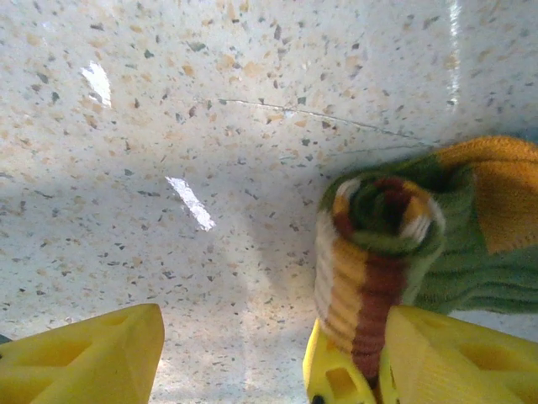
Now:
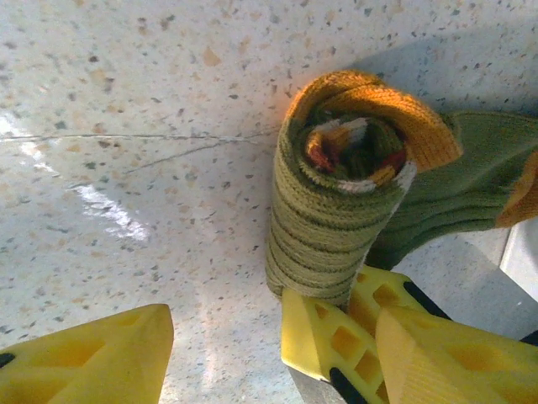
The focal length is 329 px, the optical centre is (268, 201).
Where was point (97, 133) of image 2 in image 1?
[325, 113]
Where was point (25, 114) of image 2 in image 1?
[281, 85]
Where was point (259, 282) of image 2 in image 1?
hidden
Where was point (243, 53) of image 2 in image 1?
[479, 62]
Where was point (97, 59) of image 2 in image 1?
[358, 46]
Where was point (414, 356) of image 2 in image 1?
on the gripper
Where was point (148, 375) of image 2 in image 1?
on the gripper
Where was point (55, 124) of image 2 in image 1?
[298, 99]
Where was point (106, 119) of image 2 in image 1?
[338, 102]
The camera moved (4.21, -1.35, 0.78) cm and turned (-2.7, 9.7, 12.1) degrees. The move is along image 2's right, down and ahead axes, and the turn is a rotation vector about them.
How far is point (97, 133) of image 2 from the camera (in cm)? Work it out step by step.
In image 1: (325, 113)
Lens distortion: small
Corrected for the turn = (325, 113) rotated by (2.7, -9.7, -12.1) degrees = (248, 93)
Shift in x = 248 − 97 = 151 px
Pixels from centre = 248 − 268 = -20 px
Depth = (focal length × move right − pixels from centre × move ahead) ÷ shift = (329 × 4.21 − (-20) × 0.78) ÷ 151 = (1385.09 − (-15.6)) ÷ 151 = 1400.69 ÷ 151 = 9.3 cm
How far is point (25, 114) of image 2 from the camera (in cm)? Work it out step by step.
In image 1: (281, 85)
Lens distortion: small
Corrected for the turn = (281, 85) rotated by (2.7, -9.7, -12.1) degrees = (198, 71)
Shift in x = 198 − 25 = 173 px
Pixels from centre = 198 − 268 = -70 px
Depth = (focal length × move right − pixels from centre × move ahead) ÷ shift = (329 × 4.21 − (-70) × 0.78) ÷ 173 = (1385.09 − (-54.6)) ÷ 173 = 1439.69 ÷ 173 = 8.3 cm
